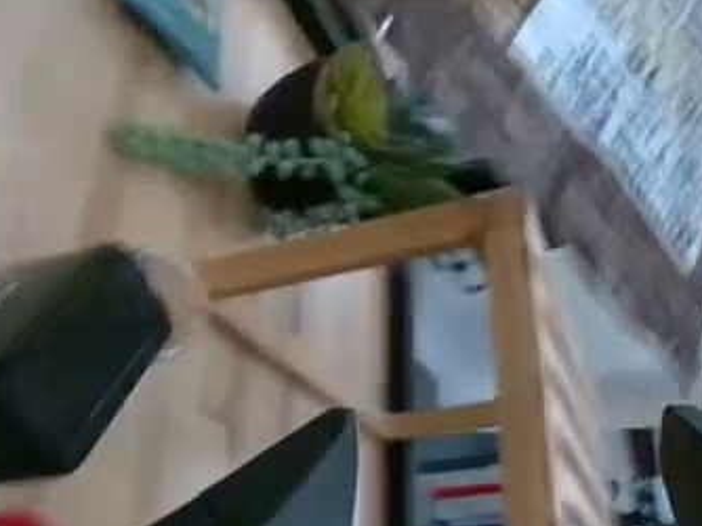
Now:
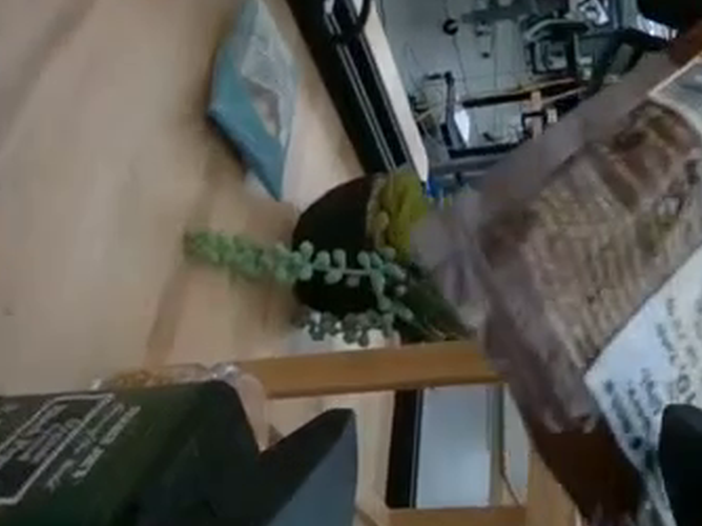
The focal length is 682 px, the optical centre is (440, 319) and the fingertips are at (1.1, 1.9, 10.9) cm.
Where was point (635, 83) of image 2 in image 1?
out of view
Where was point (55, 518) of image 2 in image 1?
out of view
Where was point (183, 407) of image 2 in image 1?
[66, 276]
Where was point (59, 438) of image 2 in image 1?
out of view
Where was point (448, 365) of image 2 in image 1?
[417, 235]
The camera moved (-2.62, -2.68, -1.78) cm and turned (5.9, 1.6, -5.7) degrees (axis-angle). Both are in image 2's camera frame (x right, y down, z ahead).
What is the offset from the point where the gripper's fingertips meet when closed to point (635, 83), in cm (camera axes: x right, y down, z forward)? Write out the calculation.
Same point in image 1: out of view, so can't triangulate
Estimated depth ≈ 13.3 cm
Right of the camera = (x - centre x) * depth / focal length = (635 - 440) * 13.3 / 682 = 3.8 cm
Down from the camera = (y - centre y) * depth / focal length = (83 - 319) * 13.3 / 682 = -4.6 cm
From the fingertips = (right, down, depth) - fingertips = (3.8, -4.6, 13.3) - (1.1, 1.9, 10.9) = (2.7, -6.5, 2.4) cm
Would the fingertips close on that exact spot? no
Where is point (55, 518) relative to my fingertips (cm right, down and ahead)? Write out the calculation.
Same point in image 1: out of view, so can't triangulate
Estimated depth ≈ 15.2 cm
Right of the camera = (x - centre x) * depth / focal length = (55 - 440) * 15.2 / 682 = -8.6 cm
Down from the camera = (y - centre y) * depth / focal length = (518 - 319) * 15.2 / 682 = 4.4 cm
From the fingertips = (right, down, depth) - fingertips = (-8.6, 4.4, 15.2) - (1.1, 1.9, 10.9) = (-9.7, 2.5, 4.3) cm
Would the fingertips close on that exact spot? no
